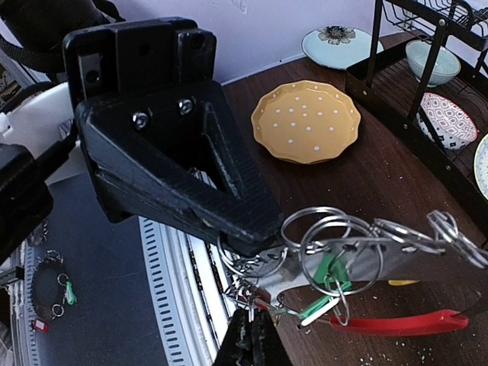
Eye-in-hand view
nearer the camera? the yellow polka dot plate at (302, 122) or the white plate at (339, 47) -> the yellow polka dot plate
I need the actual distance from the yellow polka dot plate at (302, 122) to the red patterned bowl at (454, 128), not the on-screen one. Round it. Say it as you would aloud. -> twenty-nine centimetres
